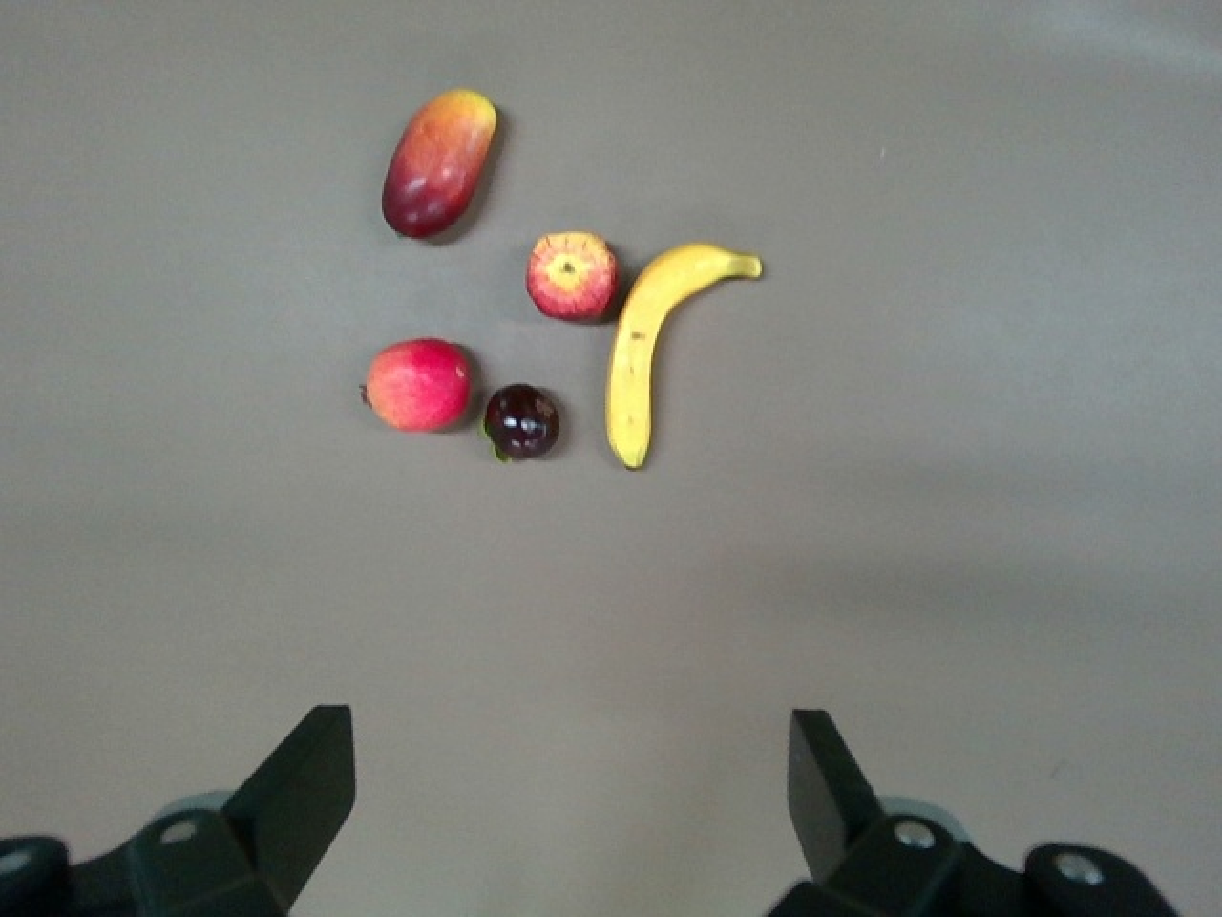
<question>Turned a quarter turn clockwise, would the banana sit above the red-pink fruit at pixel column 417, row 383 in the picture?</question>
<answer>no</answer>
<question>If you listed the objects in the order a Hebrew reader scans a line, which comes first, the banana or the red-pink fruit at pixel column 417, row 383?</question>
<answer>the banana</answer>
